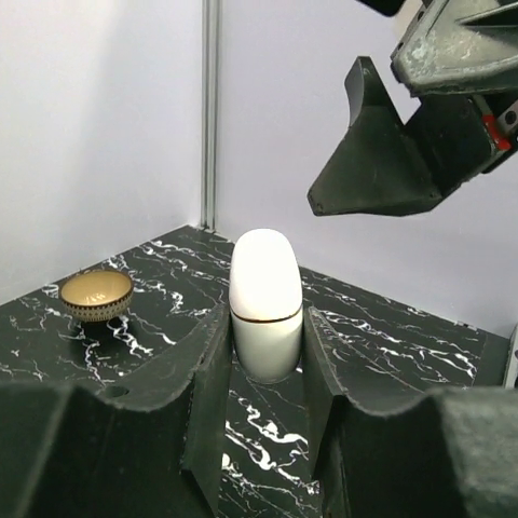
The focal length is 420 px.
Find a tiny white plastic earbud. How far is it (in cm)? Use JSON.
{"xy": [266, 294], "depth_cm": 12.3}
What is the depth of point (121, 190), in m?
0.839
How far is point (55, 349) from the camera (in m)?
0.617
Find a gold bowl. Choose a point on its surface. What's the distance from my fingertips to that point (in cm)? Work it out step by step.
Where the fingertips would meet: at (265, 317), depth ≈ 14.9 cm
Gold bowl: at (95, 296), depth ≈ 68.3 cm
Ahead = object depth - fingertip depth = 68.3 - 14.9 = 53.4 cm
Right of the fingertips ≈ -28.4 cm
Down from the fingertips ≈ 3.5 cm
Distance = √(ahead² + right² + down²) = √(53.4² + (-28.4)² + 3.5²) = 60.6 cm
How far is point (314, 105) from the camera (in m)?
0.832
